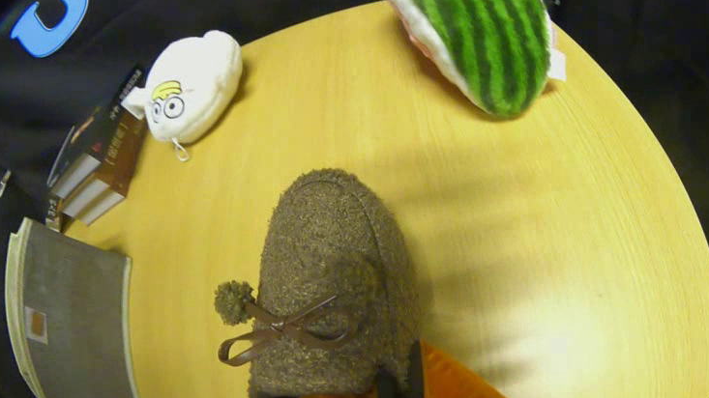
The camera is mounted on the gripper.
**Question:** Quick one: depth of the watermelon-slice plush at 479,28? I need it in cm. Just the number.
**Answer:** 20.5

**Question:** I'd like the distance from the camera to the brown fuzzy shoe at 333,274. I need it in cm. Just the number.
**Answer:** 12.5

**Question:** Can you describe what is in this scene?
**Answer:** A fuzzy brown shoe with a bow and a pom-pom is at the front of a light wooden table with a curved edge. Around it are a white plush item with a cartoon face, a green striped watermelon plush, some books and a grey item with a pale edge. The background is mostly black.

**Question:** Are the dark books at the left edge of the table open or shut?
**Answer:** They are shut.

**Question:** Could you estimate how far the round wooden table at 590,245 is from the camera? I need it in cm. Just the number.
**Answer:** 18.3

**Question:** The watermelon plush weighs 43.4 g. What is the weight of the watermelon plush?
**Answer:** 43.4 g

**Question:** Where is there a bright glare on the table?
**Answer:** Toward the lower right.

